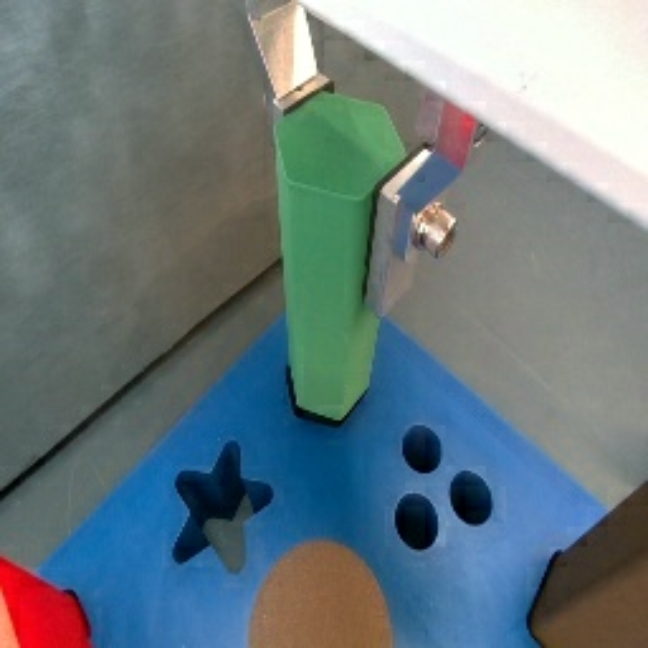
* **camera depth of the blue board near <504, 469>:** 181 mm.
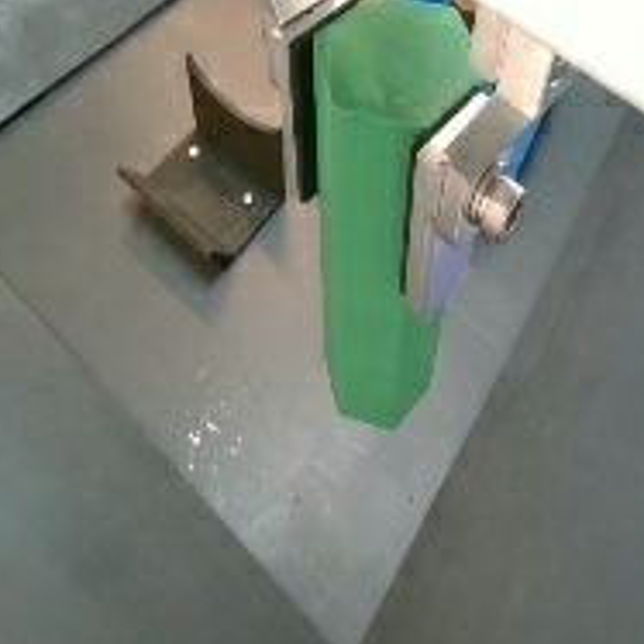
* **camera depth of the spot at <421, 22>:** 130 mm.
